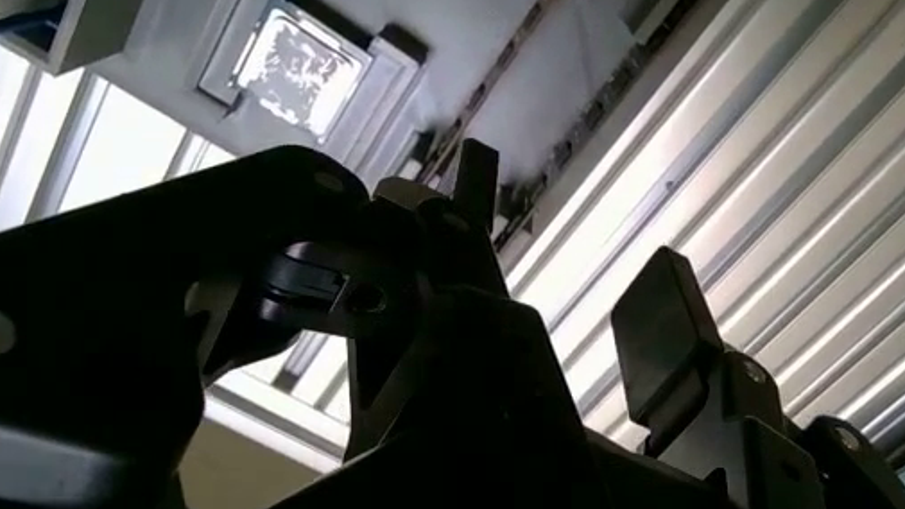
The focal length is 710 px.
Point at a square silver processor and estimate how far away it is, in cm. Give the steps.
Location: (298, 69)
Edge pixels: (249, 38), (350, 99)
Size in pixels = √((350 - 249)² + (99 - 38)²) = 118 px
Actual size ≈ 3.8 cm
Depth = focal length · actual size / size in pixels = 710 · 3.8 / 118 = 22.9 cm
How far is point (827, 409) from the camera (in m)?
0.33
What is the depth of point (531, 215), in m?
0.26
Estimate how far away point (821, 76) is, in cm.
25.4
